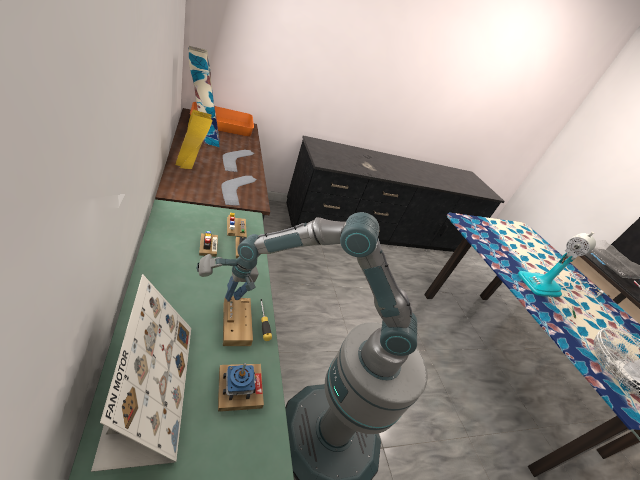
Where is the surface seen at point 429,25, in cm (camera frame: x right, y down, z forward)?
(89.2, -174.8, 271.2)

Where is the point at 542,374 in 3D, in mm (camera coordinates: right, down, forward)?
(1777, 1074, 2659)

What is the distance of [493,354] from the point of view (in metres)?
2.671

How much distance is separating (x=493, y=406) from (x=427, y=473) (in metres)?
0.775

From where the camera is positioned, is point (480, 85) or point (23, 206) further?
point (480, 85)

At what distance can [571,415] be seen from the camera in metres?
2.421

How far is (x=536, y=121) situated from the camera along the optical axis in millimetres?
3515

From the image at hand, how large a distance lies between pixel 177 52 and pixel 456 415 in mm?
2956

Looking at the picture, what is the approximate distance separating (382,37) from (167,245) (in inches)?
93.84

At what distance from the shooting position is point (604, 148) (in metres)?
3.236

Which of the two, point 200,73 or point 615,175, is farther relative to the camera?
point 615,175

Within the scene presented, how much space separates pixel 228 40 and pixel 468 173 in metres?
2.704

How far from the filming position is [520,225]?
9.637 feet

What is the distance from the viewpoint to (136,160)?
50.15 inches

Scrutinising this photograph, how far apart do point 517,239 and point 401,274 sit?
0.997 metres

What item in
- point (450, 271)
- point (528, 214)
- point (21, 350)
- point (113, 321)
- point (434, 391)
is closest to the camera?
point (21, 350)

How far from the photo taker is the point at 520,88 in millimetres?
3234

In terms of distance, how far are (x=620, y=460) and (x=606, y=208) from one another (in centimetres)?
213.1

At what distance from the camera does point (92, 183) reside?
2.654 ft

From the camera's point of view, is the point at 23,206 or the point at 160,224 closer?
the point at 23,206

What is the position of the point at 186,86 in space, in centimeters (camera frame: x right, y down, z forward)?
(-106.1, -122.0, 264.6)

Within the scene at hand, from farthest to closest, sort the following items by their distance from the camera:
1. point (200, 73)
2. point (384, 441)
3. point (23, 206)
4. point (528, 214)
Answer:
point (528, 214) > point (200, 73) > point (384, 441) > point (23, 206)

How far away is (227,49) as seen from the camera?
2.539 m
